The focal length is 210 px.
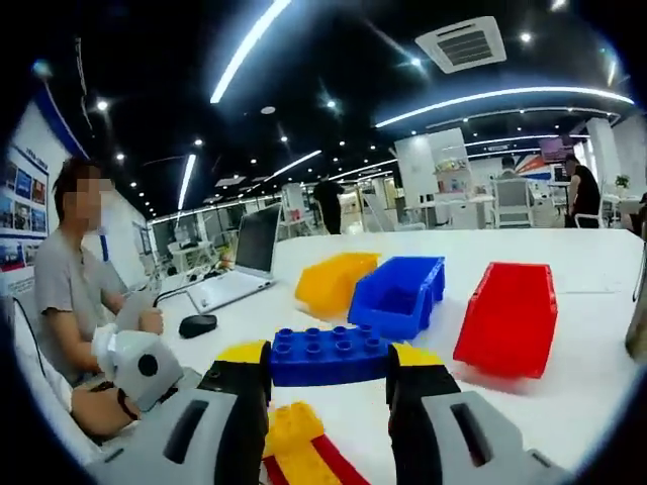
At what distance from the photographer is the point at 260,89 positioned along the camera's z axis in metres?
2.166

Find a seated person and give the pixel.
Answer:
(71, 303)

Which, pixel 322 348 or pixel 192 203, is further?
pixel 192 203

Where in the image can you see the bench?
[566, 374]

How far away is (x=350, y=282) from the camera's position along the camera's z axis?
0.409 m

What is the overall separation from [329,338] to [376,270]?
27.3 centimetres

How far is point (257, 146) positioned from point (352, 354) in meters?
4.505

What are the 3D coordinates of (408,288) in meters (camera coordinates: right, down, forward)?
(0.157, 0.086, 0.387)

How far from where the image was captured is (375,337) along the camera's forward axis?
10.8 centimetres

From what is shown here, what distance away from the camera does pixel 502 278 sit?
0.799 feet

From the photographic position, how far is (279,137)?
3718 millimetres

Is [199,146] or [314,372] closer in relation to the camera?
[314,372]

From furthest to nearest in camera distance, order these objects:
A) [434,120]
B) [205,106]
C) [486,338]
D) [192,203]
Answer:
[192,203] → [434,120] → [205,106] → [486,338]

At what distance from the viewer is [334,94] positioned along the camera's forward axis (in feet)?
8.521

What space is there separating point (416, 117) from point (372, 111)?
1.050m

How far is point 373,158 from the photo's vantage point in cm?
506.5

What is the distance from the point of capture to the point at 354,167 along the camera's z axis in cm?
504.2

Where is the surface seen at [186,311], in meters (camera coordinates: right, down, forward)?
(-0.420, 0.200, 0.508)

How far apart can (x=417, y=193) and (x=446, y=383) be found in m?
4.935
